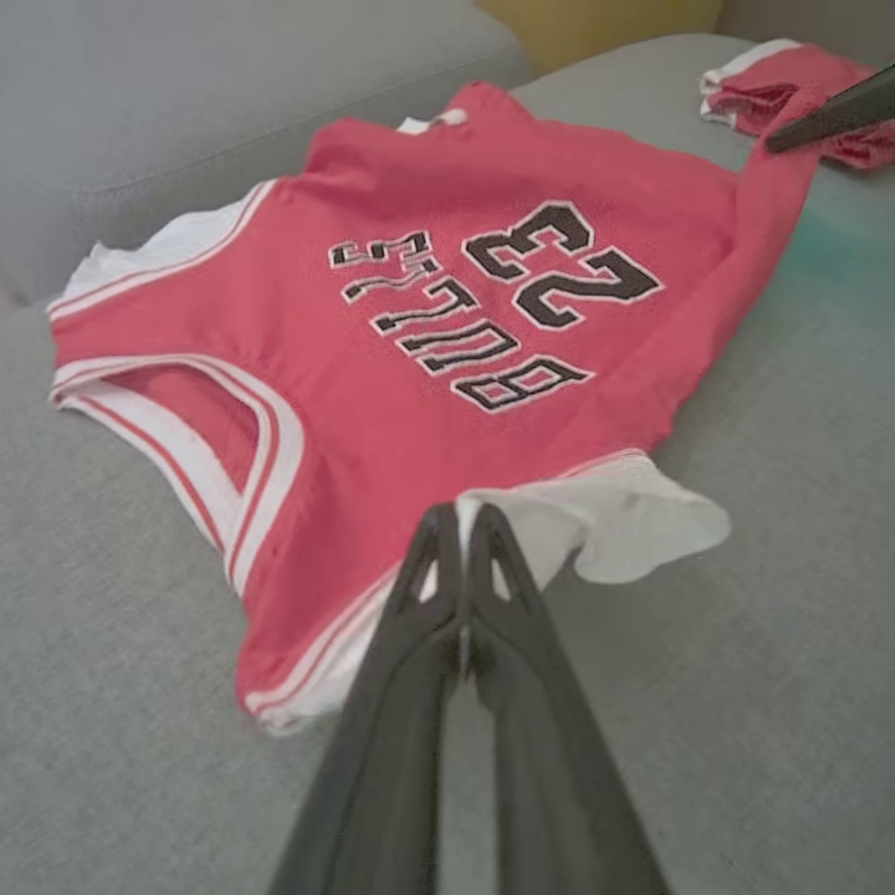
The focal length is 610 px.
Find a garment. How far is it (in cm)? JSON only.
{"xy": [418, 333], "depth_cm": 29.3}
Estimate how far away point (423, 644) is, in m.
0.076
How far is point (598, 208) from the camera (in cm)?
36.4
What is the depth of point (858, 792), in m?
0.215
